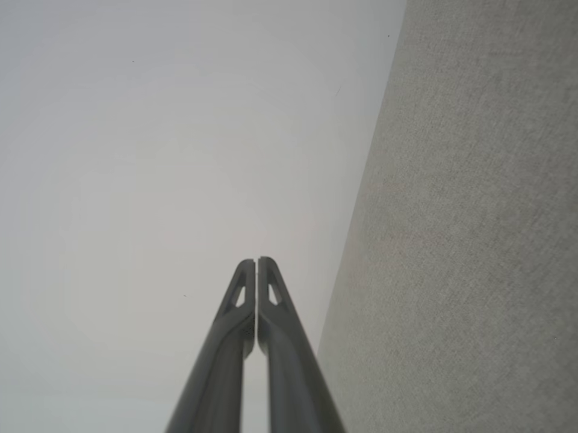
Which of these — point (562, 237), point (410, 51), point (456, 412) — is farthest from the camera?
point (410, 51)

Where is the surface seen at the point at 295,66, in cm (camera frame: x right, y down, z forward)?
(1.0, -25.5, 53.1)

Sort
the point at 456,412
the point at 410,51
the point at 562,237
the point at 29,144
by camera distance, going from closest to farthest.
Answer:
the point at 562,237, the point at 456,412, the point at 410,51, the point at 29,144

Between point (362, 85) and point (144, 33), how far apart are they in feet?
1.211

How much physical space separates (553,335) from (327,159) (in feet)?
1.599

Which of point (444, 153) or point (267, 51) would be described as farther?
point (267, 51)

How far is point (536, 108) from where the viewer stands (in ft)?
0.529

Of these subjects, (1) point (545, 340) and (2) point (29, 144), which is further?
(2) point (29, 144)

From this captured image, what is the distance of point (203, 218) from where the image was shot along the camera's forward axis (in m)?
0.566

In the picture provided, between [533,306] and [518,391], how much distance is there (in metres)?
0.046

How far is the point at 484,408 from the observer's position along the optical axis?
175 mm

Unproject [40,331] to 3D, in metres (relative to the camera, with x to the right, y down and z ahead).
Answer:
(-0.568, 0.261, 0.591)

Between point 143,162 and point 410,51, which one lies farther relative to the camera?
point 143,162

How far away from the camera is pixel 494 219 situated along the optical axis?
0.180m

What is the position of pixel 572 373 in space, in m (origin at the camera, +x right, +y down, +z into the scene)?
(0.124, 0.069, 0.134)

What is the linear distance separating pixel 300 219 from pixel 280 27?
1.113 ft

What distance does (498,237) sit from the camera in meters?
0.176

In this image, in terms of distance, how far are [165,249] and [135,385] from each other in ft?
1.360

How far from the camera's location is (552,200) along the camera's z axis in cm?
15.0

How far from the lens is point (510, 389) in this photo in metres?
0.161

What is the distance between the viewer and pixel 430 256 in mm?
234

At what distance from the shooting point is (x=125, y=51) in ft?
1.481

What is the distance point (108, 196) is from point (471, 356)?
571 millimetres
